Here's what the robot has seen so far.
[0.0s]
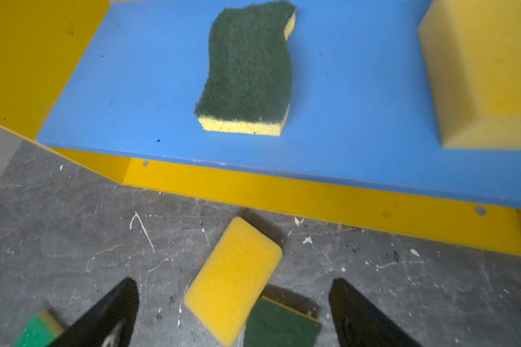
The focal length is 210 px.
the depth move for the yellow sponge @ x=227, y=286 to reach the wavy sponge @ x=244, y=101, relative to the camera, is closer
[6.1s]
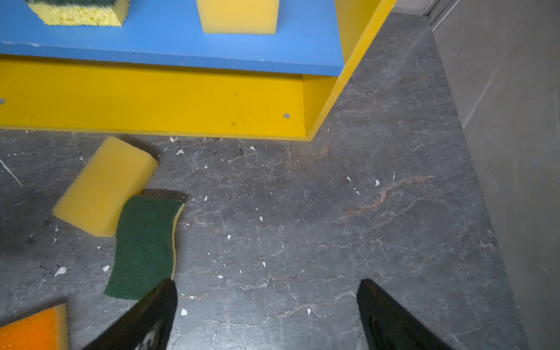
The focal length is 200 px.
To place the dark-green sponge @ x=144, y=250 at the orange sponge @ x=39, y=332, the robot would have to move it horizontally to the left in the image.
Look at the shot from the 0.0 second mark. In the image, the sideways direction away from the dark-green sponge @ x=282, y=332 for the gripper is left.
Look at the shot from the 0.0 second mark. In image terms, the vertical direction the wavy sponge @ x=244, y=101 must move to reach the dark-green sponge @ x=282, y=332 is down.
